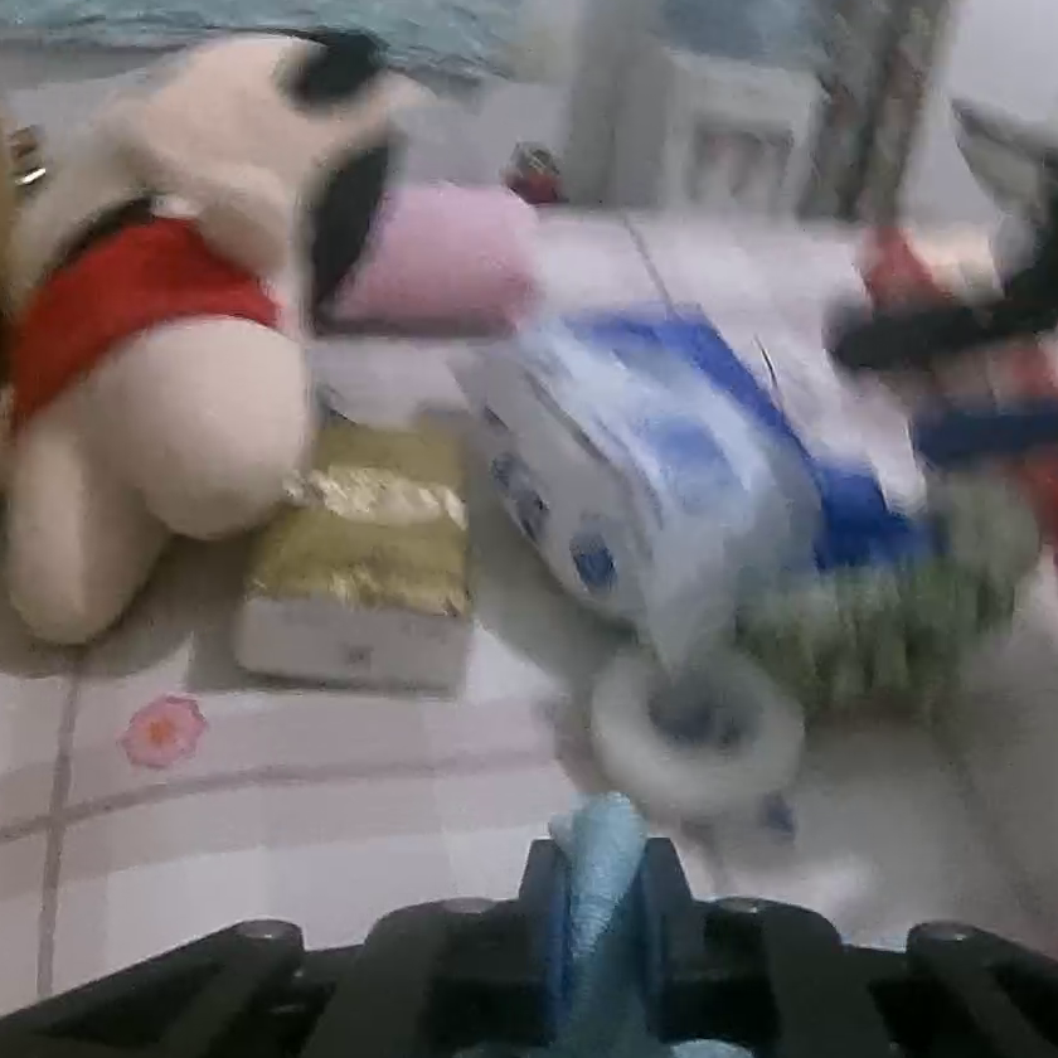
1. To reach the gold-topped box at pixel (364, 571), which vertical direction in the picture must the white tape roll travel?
Up.
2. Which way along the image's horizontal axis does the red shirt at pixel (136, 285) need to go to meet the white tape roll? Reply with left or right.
Right.
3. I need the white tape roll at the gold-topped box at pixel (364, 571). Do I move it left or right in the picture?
Left.
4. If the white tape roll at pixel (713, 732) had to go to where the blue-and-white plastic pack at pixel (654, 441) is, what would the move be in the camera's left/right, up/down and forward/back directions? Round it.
0.01 m left, then 0.06 m up, then 0.01 m back.
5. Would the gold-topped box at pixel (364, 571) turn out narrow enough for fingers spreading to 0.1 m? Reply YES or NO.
YES.
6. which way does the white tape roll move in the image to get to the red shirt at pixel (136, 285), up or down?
Up.
